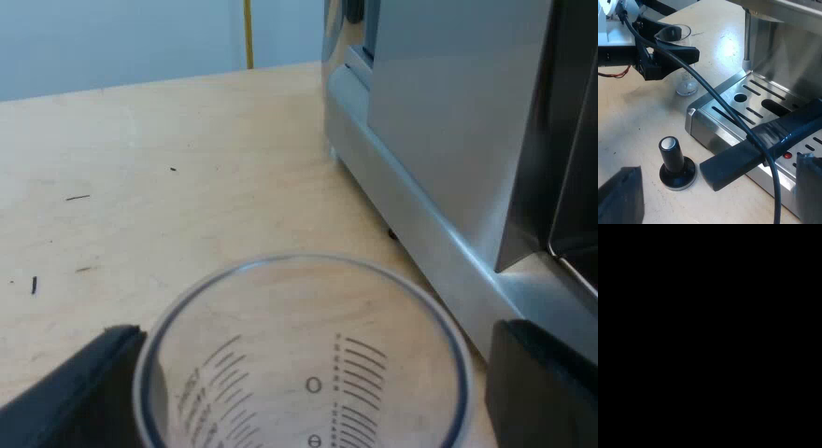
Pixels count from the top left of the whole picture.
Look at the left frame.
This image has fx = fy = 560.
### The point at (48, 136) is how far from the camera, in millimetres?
366 mm

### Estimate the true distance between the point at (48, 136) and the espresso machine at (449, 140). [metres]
0.271 m

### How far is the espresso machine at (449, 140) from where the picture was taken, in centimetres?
20.6 cm

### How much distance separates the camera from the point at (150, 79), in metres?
0.876 m

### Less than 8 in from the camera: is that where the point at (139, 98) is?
No

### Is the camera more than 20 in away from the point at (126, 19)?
Yes

